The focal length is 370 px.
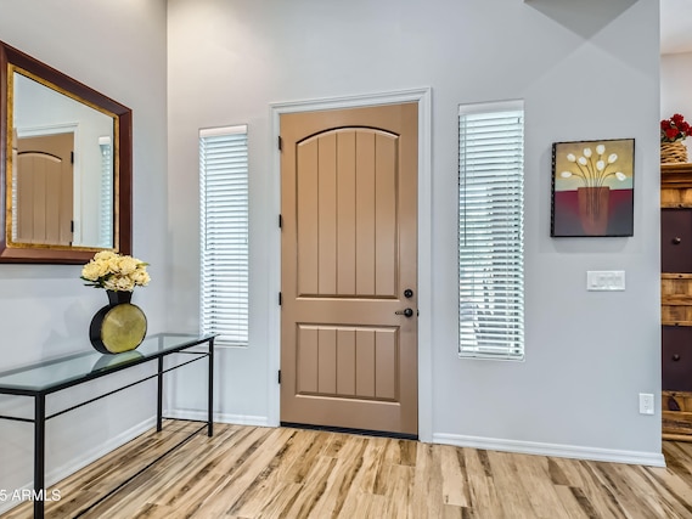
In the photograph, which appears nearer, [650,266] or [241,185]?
[650,266]

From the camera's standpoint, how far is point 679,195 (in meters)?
2.54

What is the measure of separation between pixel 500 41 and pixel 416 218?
1278 millimetres

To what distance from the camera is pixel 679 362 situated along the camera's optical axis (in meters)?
2.55

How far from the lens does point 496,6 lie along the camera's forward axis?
2.40 meters

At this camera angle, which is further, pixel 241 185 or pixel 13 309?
pixel 241 185

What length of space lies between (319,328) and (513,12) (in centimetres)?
253

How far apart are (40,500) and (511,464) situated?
2.34m

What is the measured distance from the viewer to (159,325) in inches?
116

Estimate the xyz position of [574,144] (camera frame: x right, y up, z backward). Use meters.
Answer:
(1.45, 0.73, -2.27)

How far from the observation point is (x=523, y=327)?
238cm

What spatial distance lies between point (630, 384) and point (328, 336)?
1.98 meters

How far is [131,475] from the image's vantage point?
221 cm

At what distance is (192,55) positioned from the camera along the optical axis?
9.75 ft

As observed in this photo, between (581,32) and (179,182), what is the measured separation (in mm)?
3037

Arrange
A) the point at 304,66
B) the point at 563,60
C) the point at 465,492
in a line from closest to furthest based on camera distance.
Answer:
the point at 465,492 < the point at 563,60 < the point at 304,66

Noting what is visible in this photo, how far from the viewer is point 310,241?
2.76m

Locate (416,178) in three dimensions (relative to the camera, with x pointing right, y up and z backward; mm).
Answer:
(491, 563, -2525)

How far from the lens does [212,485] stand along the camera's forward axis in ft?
6.86

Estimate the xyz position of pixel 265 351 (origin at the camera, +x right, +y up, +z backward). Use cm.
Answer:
(-60, -70, -281)

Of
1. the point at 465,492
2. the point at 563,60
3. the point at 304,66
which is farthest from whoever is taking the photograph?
the point at 304,66

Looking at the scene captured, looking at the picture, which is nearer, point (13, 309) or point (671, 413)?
point (13, 309)

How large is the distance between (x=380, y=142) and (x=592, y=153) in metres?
1.36
